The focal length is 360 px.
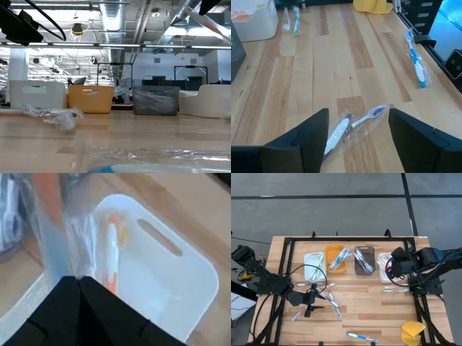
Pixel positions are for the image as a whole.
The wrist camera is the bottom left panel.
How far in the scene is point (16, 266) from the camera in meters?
0.386

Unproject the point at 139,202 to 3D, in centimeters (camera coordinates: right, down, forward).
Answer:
(2.8, -7.2, 45.1)

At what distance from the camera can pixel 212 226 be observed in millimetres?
474

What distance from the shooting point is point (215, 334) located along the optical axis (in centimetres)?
44.2

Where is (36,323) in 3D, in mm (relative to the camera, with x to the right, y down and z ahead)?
(-16, 13, 73)

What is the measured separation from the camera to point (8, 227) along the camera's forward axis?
0.345 meters

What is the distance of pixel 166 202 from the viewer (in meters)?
0.462

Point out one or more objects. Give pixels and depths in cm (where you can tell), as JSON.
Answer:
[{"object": "white bin", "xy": [174, 278], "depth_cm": 41.3}, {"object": "wrapped orange-handled toothbrush", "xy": [46, 185]}]

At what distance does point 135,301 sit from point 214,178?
201mm

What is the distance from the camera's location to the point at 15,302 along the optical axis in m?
0.376

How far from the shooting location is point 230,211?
19.17 inches

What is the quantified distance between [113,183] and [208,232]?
13.3 cm

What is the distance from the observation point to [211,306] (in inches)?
17.66
